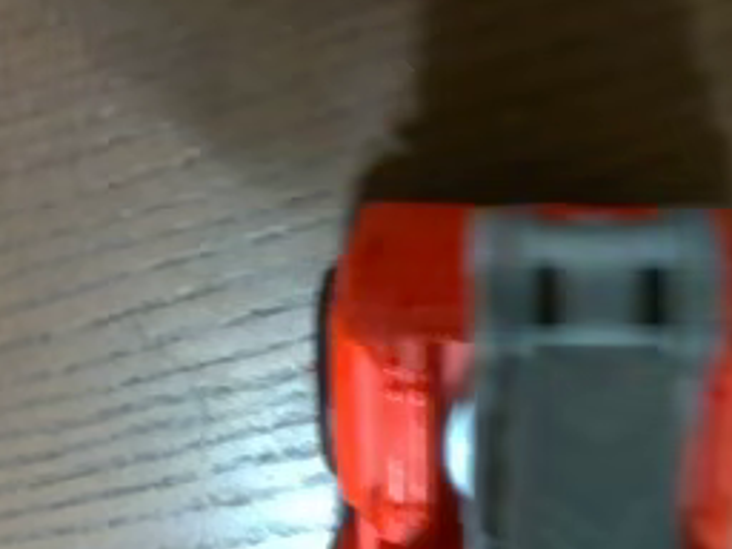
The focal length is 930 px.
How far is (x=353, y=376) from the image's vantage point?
10.7cm

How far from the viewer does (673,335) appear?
2.85 inches

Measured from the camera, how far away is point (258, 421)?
161 millimetres

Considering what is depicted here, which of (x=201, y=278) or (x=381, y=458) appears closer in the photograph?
(x=381, y=458)

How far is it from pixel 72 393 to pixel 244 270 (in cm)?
3.9

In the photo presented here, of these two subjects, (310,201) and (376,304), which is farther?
(310,201)

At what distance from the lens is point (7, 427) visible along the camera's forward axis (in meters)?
0.168

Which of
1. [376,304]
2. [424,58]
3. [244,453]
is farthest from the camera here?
[244,453]

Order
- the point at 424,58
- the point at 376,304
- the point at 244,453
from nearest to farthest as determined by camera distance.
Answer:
the point at 376,304, the point at 424,58, the point at 244,453

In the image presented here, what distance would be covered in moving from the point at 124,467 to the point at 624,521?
112 mm

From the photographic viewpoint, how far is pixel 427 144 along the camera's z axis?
0.144m

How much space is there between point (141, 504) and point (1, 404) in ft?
0.097

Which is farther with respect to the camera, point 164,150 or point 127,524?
point 127,524

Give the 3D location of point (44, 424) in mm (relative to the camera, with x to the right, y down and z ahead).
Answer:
(-56, 27, 167)

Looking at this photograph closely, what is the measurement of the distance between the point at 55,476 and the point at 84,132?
0.062m

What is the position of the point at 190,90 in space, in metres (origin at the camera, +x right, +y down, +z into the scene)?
(-0.026, -0.027, 0.146)

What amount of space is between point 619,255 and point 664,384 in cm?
1.1

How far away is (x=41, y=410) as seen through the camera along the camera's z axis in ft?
0.545

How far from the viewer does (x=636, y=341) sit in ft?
0.239

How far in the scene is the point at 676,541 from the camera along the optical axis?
0.253ft

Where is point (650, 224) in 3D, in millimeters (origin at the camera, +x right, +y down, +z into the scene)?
(23, -4, 74)

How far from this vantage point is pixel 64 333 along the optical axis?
0.529 feet

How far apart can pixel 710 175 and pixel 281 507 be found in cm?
9.2
